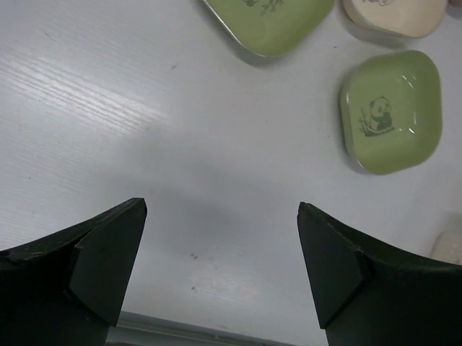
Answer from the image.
Along the line the hand is pointing, how far ahead of the fingertips does the green plate at pixel (390,101) lie? Around 24.0 cm.
How far to the side of the end effector does the green plate at pixel (390,101) lie? 22.1 cm to the right.
